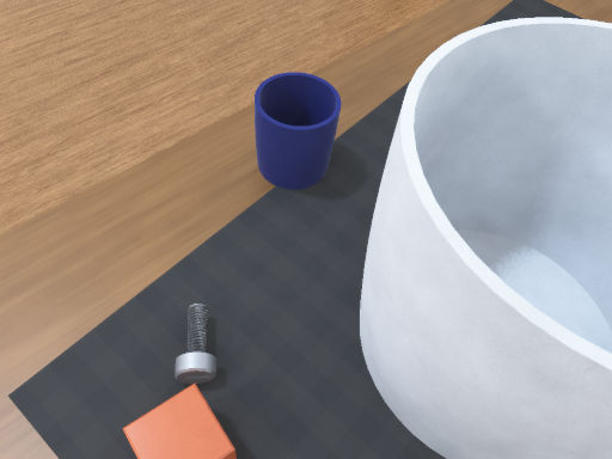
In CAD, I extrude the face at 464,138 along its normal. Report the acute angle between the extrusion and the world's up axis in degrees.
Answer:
87 deg.
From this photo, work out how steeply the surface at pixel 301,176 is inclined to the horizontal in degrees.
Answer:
86 deg.
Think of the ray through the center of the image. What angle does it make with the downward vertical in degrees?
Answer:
36 deg.
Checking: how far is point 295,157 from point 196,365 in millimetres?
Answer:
130 millimeters.
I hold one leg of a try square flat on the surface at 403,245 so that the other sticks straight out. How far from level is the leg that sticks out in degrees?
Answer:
1 deg.
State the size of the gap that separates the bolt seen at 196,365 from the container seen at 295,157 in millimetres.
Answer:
97 millimeters.
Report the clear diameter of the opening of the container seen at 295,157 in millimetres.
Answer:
45 millimeters.
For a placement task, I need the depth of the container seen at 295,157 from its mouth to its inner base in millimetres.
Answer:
48 millimeters.
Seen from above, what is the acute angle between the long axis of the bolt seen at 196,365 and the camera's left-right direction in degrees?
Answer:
85 deg.
